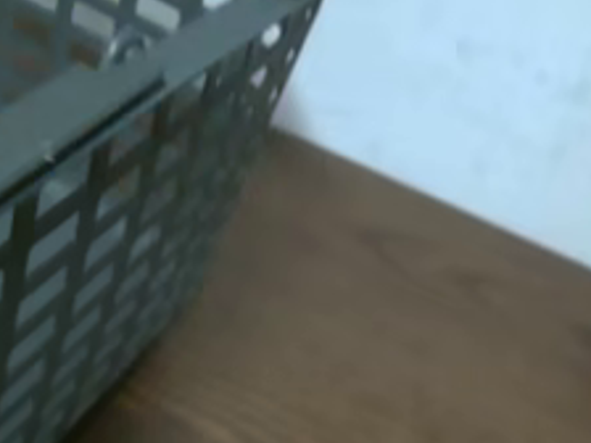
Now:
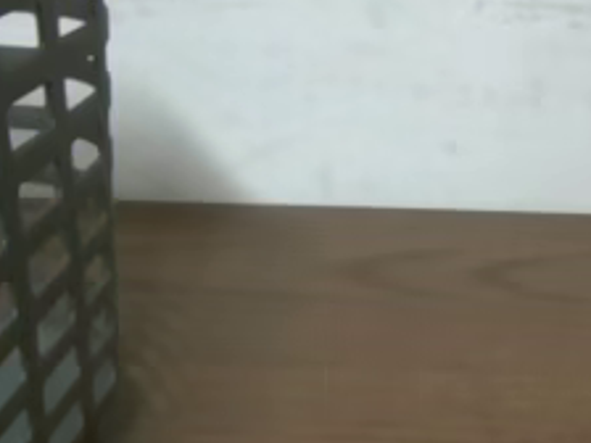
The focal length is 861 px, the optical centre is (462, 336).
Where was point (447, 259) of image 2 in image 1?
[439, 254]
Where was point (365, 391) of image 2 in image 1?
[346, 343]
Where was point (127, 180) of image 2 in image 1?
hidden
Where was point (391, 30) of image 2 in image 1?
[469, 66]
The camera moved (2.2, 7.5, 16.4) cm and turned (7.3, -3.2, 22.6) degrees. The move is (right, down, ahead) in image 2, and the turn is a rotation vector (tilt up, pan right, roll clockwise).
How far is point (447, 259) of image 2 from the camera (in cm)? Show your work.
Match in image 1: (439, 254)
Lens distortion: small
With the camera's turn undone = (439, 254) rotated by (-7.3, 3.2, -22.6) degrees = (478, 367)
Disparity in y = 367 - 259 = 108 px
Pixels from centre = 367 - 336 = 31 px
Depth = (focal length * move down - pixels from centre * move ahead) / disparity = (861 * 7.5 - 31 * 16.4) / 108 = (6457.5 - 508.4) / 108 = 5949.1 / 108 = 55.1 cm
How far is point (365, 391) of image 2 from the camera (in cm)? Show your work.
Match in image 1: (346, 343)
Lens distortion: small
With the camera's turn undone = (346, 343) rotated by (-7.3, 3.2, -22.6) degrees = (426, 485)
Disparity in y = 485 - 391 = 94 px
Pixels from centre = 485 - 336 = 149 px
Depth = (focal length * move down - pixels from centre * move ahead) / disparity = (861 * 7.5 - 149 * 16.4) / 94 = (6457.5 - 2443.6) / 94 = 4013.9 / 94 = 42.7 cm
